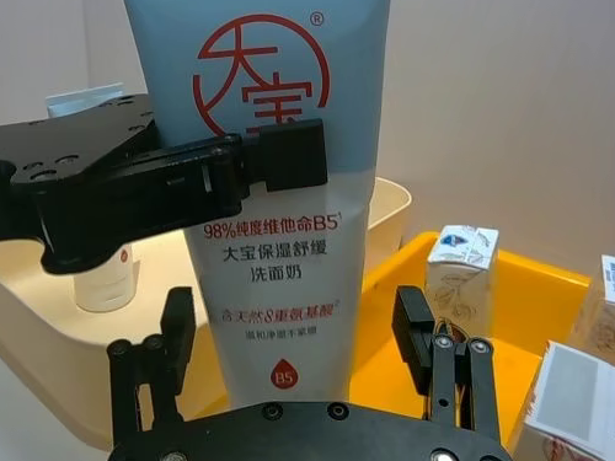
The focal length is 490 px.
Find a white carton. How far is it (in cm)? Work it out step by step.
Pixel: (461, 261)
Edges: (426, 277), (491, 282)
Apparent size = √((491 - 426)² + (282 - 277)²) = 65 px
Physical size ≈ 3.5 cm
Distance = focal length · physical size / apparent size = 490 · 3.5 / 65 = 26.4 cm
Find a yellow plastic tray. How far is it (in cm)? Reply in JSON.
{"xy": [538, 296], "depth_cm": 34.4}
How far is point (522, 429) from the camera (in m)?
0.169
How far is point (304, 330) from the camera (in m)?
0.161
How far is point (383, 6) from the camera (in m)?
0.125
